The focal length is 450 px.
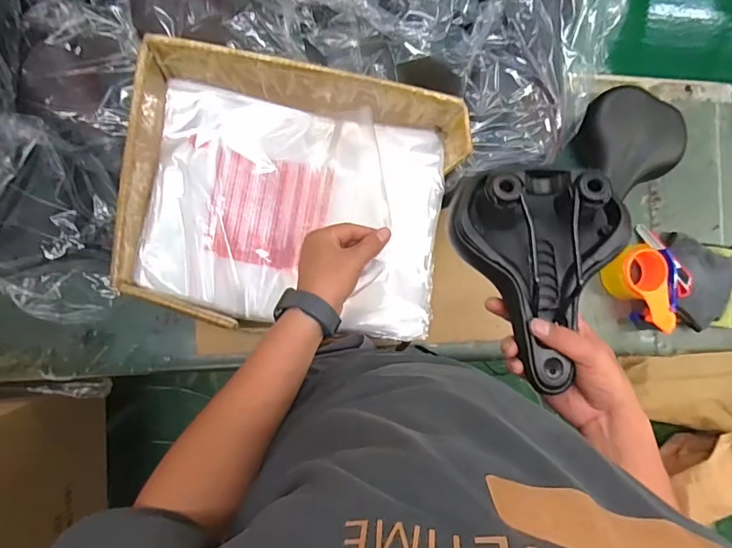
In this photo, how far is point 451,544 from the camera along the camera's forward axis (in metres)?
0.187

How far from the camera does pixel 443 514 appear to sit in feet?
0.663

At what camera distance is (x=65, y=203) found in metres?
0.626

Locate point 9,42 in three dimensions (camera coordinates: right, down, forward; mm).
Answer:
(-466, -303, 593)

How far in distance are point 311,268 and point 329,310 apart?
54 millimetres

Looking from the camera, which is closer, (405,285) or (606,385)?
(606,385)

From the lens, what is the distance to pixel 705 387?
1.461 metres

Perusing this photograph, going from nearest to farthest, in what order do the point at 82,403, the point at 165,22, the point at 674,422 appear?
the point at 165,22 → the point at 82,403 → the point at 674,422

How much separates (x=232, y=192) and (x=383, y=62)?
0.920 feet

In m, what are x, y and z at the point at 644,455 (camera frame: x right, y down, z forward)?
(0.264, 0.173, 0.431)

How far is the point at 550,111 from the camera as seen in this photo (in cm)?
73.3

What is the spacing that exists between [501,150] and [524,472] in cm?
57.2

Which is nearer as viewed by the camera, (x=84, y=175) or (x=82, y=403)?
(x=84, y=175)

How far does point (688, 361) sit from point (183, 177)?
1.565 meters

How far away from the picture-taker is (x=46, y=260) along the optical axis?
0.605m

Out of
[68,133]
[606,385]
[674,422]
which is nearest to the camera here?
[606,385]

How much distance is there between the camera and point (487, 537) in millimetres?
190

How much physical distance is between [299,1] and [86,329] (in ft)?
1.873

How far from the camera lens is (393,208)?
665 mm

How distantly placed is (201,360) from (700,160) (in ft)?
3.249

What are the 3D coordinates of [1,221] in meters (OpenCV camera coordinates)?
(-0.468, -0.067, 0.582)

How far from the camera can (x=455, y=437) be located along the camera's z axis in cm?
27.4

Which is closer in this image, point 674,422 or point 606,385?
point 606,385
